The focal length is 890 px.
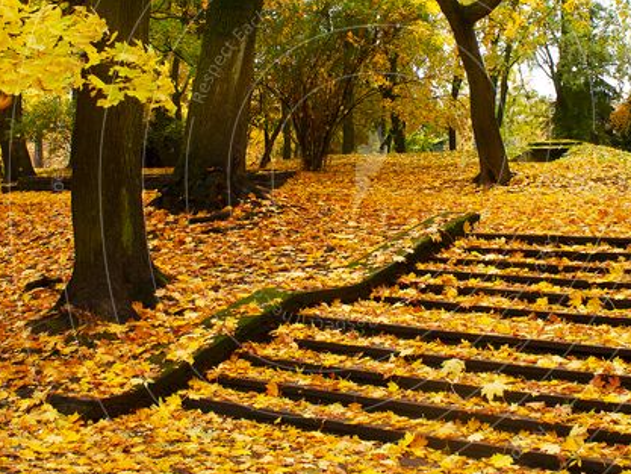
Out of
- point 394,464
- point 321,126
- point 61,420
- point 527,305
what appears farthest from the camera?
point 321,126

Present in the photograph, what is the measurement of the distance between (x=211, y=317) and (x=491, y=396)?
3075 mm

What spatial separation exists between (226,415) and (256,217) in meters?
5.11

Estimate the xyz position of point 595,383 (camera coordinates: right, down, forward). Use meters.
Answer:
(2.02, 1.06, 6.31)

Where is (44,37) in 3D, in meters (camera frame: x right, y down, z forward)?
(-1.78, -1.32, 5.93)

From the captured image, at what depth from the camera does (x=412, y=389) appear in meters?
6.82

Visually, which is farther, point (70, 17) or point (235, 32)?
point (235, 32)

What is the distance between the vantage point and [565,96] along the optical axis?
25505 mm

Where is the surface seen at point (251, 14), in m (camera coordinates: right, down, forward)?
(-0.81, -2.85, 11.36)

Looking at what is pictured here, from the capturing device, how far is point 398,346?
760 cm

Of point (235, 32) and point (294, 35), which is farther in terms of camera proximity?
point (294, 35)

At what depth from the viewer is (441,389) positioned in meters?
6.73

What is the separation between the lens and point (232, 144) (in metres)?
12.1

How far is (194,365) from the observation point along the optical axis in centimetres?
753

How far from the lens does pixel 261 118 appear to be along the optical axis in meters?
20.5

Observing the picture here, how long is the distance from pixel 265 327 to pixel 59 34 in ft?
11.1

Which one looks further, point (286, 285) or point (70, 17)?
point (286, 285)

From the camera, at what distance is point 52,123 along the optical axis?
963 inches

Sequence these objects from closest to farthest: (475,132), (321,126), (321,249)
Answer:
(321,249), (475,132), (321,126)

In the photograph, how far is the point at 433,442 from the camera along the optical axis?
5.97m

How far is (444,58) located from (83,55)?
13.8 m

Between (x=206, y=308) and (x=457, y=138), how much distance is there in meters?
25.1

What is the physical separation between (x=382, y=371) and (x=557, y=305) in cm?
210
